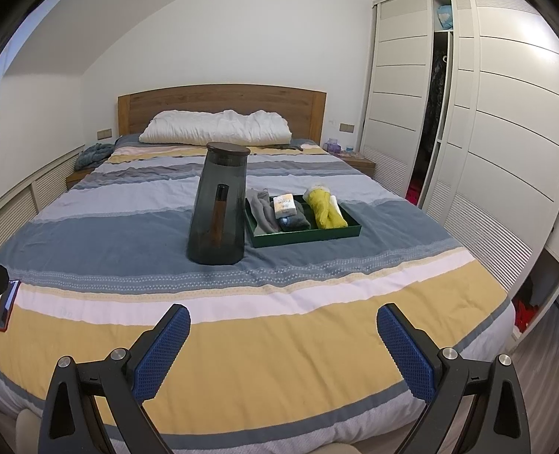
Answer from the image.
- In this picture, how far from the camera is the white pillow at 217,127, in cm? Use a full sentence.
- Measured from the camera, the white pillow at 217,127 is 144.1 centimeters away.
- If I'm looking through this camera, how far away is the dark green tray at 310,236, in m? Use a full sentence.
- Along the camera's viewing axis, the dark green tray at 310,236 is 0.568 meters out.
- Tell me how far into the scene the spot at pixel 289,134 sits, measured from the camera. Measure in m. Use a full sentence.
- In this image, the depth of the spot at pixel 289,134 is roughly 1.544 meters.
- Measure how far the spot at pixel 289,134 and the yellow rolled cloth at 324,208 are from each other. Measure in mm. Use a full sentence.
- The 3D distance between the spot at pixel 289,134 and the yellow rolled cloth at 324,208 comes to 1071 millimeters.
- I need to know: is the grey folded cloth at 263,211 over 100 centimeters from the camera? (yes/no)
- No
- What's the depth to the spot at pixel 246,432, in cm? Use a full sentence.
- The depth of the spot at pixel 246,432 is 19.5 centimeters.
